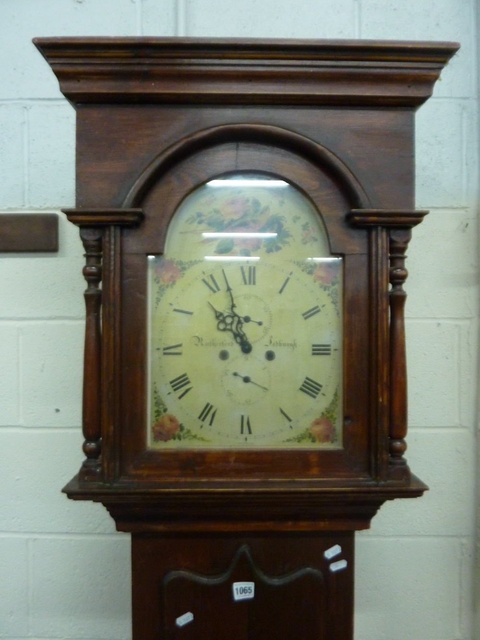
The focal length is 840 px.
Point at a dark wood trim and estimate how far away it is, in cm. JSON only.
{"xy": [245, 69], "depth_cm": 138.9}
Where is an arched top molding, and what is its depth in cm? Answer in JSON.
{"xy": [251, 138], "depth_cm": 141.2}
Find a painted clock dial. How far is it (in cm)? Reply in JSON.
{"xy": [245, 321], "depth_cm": 143.3}
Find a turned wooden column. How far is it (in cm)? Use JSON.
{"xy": [93, 326], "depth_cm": 139.4}
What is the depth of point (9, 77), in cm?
176.7
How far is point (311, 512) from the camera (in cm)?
144.4
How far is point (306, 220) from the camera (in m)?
1.436
